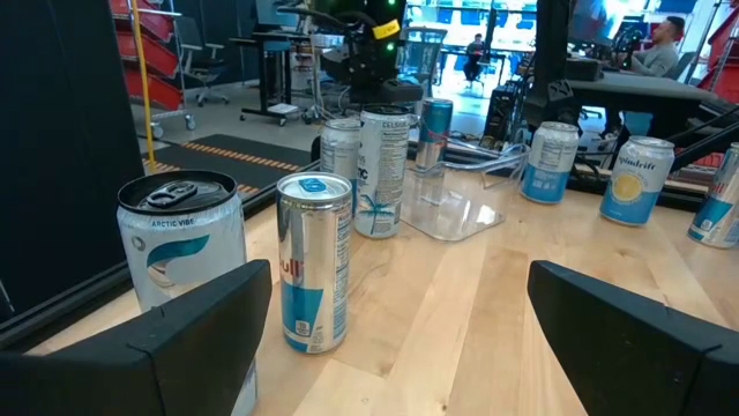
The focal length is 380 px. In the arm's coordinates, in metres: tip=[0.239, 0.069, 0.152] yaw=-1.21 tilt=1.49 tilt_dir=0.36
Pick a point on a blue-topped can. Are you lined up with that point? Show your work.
Blue-topped can: at (314, 260)
Spot straight below the gripper: below the image
Error right in the image ≈ -0.048 m
Error up in the image ≈ 0.130 m
Image right, in the arm's axes = (cos(yaw), sin(yaw)) = (cos(-1.21), sin(-1.21)) = (0.353, -0.936)
Image up, in the arm's axes = (-sin(yaw), cos(yaw)) = (0.936, 0.353)
Move = error right × image right + error up × image up = -0.048 × (0.353, -0.936) + 0.130 × (0.936, 0.353) = (0.105, 0.091) m
New position = tip + move = (0.239, 0.069) + (0.105, 0.091) = (0.344, 0.160) m
Length of the move = √(0.105² + 0.091²) = 0.139 m
Lined up (within 0.02 m)? 0.139 ≥ 0.02, so no
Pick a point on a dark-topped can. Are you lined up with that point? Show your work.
Dark-topped can: at (183, 236)
Spot straight below the gripper: below the image
Error right in the image ≈ -0.096 m
Error up in the image ≈ 0.059 m
Image right, in the arm's axes = (cos(yaw), sin(yaw)) = (cos(-1.21), sin(-1.21)) = (0.353, -0.936)
Image up, in the arm's axes = (-sin(yaw), cos(yaw)) = (0.936, 0.353)
Move = error right × image right + error up × image up = -0.096 × (0.353, -0.936) + 0.059 × (0.936, 0.353) = (0.021, 0.111) m
New position = tip + move = (0.239, 0.069) + (0.021, 0.111) = (0.260, 0.180) m
Length of the move = √(0.021² + 0.111²) = 0.113 m
Lined up (within 0.02 m)? 0.113 ≥ 0.02, so no
